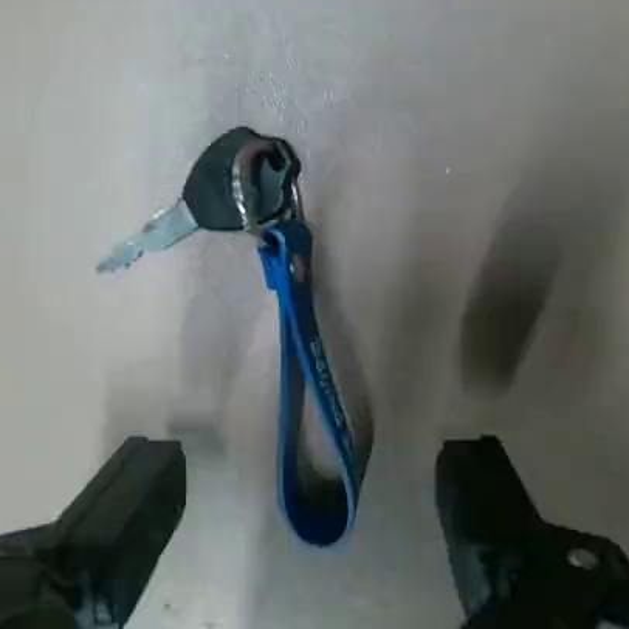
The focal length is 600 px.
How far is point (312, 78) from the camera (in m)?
0.17
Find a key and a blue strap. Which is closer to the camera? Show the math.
Key: pixel (242, 180), depth ~ 15.9 cm
Blue strap: pixel (318, 512), depth ~ 18.6 cm
Compare the depths: 15.9 < 18.6
Closer: key
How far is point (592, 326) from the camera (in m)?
0.18
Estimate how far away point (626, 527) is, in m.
0.19
